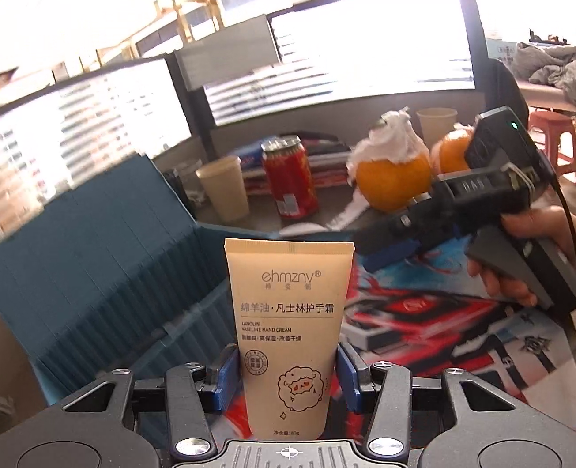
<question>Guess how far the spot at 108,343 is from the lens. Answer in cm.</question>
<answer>25.6 cm.</answer>
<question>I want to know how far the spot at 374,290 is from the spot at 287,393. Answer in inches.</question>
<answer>8.5 in.</answer>
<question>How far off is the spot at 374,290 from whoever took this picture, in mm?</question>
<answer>321 mm.</answer>
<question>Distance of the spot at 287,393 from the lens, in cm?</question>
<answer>12.4 cm.</answer>
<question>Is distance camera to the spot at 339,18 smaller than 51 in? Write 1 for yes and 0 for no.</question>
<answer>1</answer>
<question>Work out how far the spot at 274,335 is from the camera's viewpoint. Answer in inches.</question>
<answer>4.7 in.</answer>
